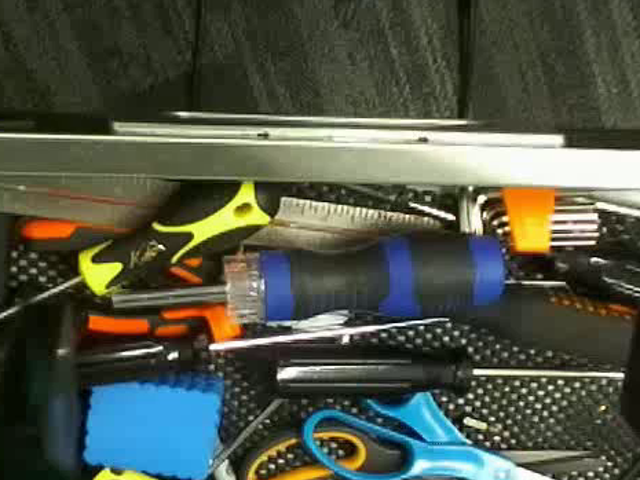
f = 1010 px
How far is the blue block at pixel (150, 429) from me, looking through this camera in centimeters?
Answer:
52.7 centimetres
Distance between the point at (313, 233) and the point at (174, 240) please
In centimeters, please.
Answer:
7.2 centimetres
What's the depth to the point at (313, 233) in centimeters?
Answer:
52.1 centimetres
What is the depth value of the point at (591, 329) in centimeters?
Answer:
55.8 centimetres
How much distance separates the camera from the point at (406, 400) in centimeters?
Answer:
56.5 centimetres
